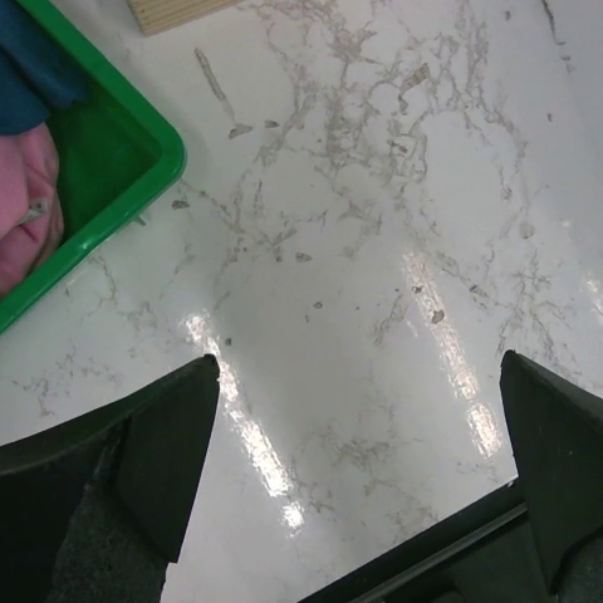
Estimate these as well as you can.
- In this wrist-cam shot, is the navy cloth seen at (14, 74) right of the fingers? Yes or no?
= No.
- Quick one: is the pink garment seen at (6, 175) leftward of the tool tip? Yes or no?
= Yes.
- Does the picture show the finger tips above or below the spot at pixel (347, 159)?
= Below.
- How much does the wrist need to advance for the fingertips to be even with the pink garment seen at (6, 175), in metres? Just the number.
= 0.123
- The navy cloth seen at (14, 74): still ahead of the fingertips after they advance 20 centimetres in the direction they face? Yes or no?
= No.
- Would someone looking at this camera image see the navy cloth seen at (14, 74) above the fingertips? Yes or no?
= Yes.
